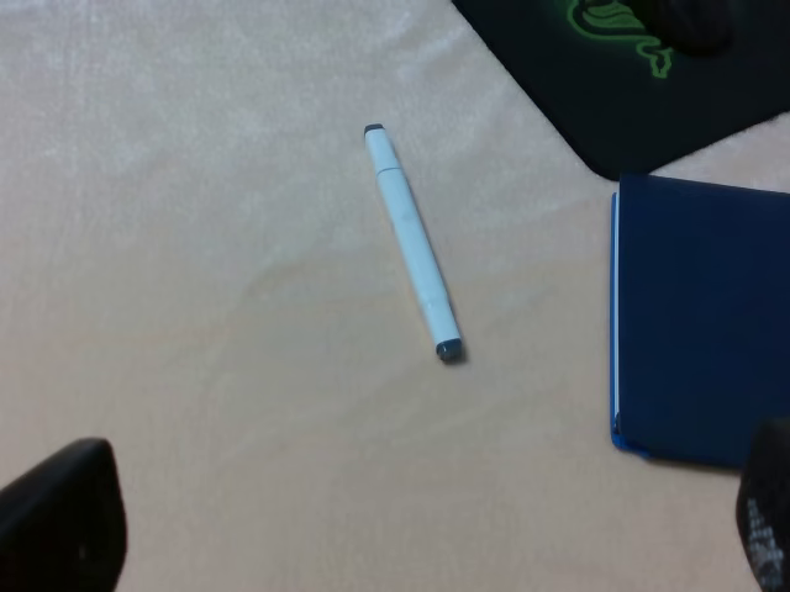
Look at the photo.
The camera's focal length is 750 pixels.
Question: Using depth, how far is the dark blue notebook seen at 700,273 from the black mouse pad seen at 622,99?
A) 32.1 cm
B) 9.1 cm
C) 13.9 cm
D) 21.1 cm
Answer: C

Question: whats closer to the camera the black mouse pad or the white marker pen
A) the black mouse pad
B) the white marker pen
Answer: B

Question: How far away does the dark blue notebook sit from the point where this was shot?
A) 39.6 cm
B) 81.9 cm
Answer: A

